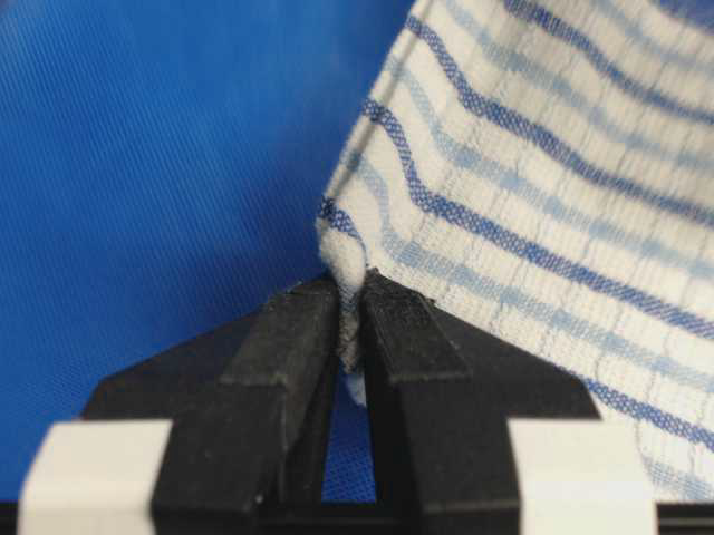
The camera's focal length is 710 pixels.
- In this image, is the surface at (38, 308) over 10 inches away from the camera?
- nope
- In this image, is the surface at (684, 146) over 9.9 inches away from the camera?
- nope
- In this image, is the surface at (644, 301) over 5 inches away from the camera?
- yep
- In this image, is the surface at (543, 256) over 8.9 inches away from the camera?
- nope
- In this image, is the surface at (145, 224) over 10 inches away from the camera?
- nope
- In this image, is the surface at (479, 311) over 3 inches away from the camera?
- yep
